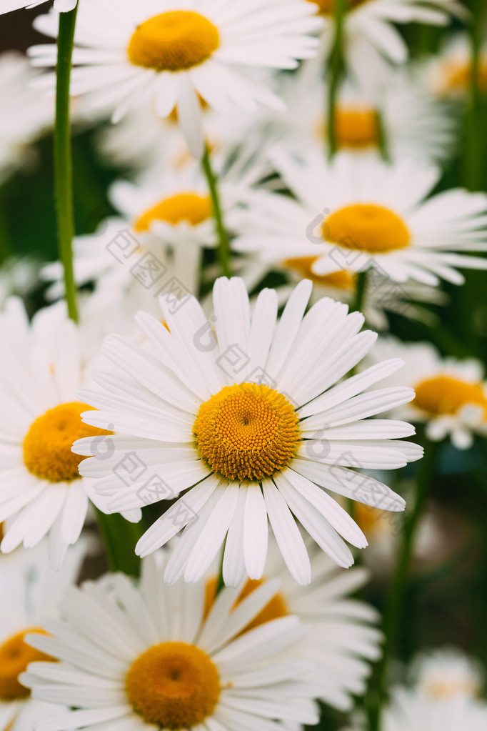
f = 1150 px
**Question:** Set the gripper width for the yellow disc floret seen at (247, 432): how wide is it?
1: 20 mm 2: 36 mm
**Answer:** 1

